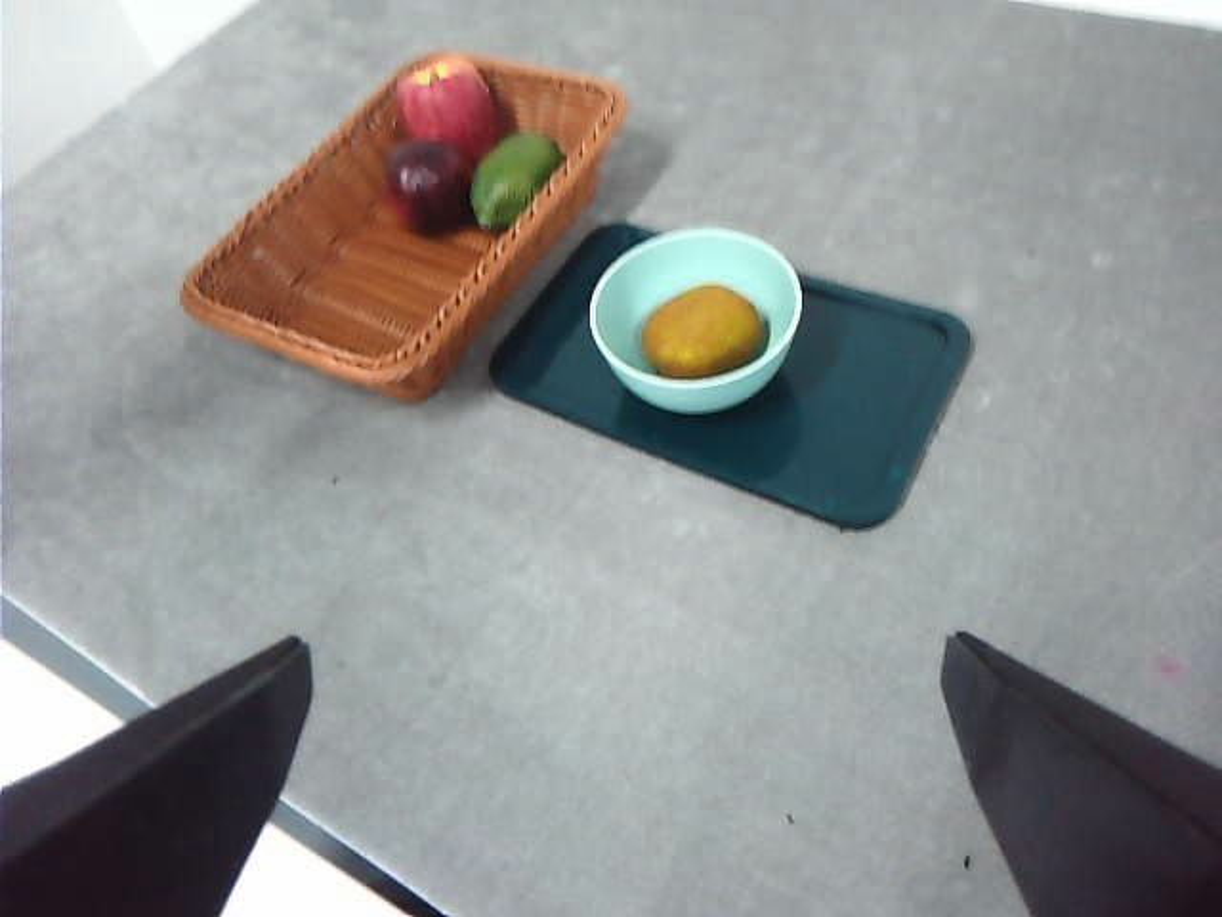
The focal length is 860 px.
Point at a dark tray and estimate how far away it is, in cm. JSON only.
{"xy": [869, 411], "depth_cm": 49.5}
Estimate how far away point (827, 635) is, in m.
0.427
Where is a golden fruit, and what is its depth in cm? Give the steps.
Location: (705, 327)
Opposite edges: (647, 361), (755, 307)
Span in pixels = sqrt((755 - 647)^2 + (361 - 307)^2) = 121 px
Physical span ≈ 6.9 cm
Depth = focal length * physical span / span in pixels = 860 * 6.9 / 121 = 49.0 cm
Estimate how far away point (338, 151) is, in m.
0.606
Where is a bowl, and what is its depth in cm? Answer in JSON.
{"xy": [629, 344], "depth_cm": 51.2}
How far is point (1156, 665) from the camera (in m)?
0.400
